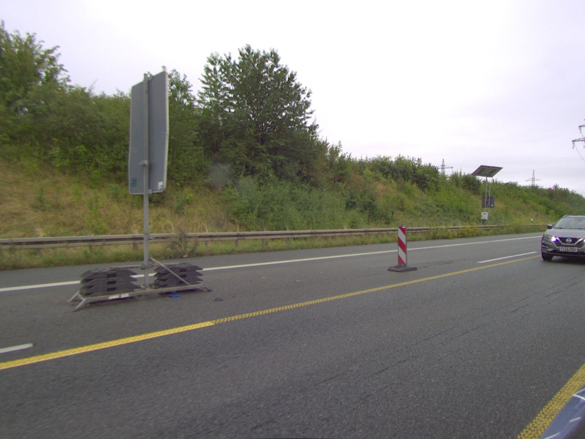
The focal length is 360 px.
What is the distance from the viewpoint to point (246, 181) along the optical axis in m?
21.2

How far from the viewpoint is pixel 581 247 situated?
1150cm

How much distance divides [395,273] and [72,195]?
1432cm

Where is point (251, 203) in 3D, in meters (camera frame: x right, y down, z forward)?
(-2.29, -0.84, 20.44)

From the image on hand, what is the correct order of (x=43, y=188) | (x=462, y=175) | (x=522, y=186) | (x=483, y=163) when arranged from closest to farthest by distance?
1. (x=43, y=188)
2. (x=483, y=163)
3. (x=462, y=175)
4. (x=522, y=186)

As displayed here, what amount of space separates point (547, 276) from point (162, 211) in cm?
1527

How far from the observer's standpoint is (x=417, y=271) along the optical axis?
961cm

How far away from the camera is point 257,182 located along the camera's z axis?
21.5 meters

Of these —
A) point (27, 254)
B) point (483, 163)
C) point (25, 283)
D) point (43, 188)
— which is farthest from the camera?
point (483, 163)

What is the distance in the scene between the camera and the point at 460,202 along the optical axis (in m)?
37.8

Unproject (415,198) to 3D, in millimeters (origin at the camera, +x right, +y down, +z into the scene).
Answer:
(12159, -2000, 35727)

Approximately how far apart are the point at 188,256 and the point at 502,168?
110 feet

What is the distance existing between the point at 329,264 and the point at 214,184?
13049 millimetres

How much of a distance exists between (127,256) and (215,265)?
308 cm

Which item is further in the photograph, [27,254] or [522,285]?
[27,254]

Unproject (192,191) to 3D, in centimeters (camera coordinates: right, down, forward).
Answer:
(-563, -154, 2039)

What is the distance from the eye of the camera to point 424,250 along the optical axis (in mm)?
15425

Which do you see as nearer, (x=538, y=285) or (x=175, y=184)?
(x=538, y=285)

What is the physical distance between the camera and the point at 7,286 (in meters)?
7.27

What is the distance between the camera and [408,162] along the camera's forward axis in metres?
38.3

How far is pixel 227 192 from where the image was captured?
800 inches

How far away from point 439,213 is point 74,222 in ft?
95.0

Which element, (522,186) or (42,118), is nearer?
(42,118)
